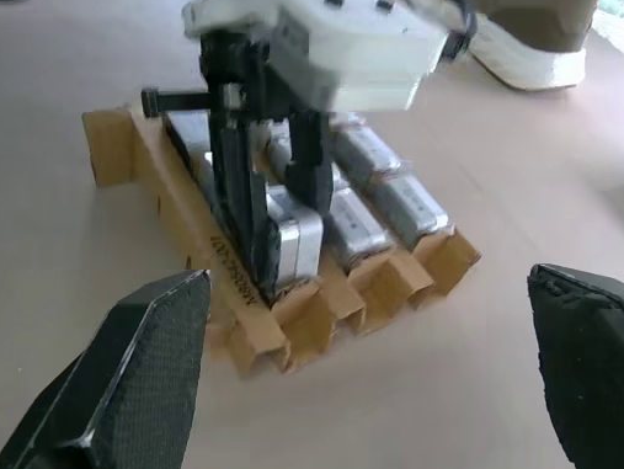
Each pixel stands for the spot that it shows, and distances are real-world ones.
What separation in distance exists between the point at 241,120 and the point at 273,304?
0.083m

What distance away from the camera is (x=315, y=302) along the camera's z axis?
0.238 metres

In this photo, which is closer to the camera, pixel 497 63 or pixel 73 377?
pixel 73 377

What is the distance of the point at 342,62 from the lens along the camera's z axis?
0.487 feet

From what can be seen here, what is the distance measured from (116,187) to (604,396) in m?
0.278

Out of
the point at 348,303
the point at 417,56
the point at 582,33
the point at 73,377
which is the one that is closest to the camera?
the point at 73,377

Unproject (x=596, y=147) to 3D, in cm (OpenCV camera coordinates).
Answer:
(26.4, -8.1, 44.6)

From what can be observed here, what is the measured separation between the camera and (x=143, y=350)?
69mm

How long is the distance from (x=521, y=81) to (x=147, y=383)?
0.480 meters

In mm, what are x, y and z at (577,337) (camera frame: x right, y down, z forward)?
(43, 17, 78)

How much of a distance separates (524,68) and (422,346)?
0.321 m

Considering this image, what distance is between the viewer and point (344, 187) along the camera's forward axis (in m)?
0.272

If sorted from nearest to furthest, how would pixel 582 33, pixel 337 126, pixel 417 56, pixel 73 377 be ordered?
1. pixel 73 377
2. pixel 417 56
3. pixel 337 126
4. pixel 582 33

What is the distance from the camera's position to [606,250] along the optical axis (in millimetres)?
352

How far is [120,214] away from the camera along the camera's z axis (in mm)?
279

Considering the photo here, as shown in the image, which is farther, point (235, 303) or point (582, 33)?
point (582, 33)

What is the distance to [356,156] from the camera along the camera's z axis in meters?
0.297

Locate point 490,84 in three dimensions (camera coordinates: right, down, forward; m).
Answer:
(0.177, -0.149, 0.482)

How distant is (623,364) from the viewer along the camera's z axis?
6.6 centimetres

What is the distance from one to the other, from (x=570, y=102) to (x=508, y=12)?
114mm

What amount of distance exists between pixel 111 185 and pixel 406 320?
18.8cm

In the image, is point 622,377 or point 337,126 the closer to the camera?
point 622,377

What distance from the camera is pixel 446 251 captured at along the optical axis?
274 millimetres
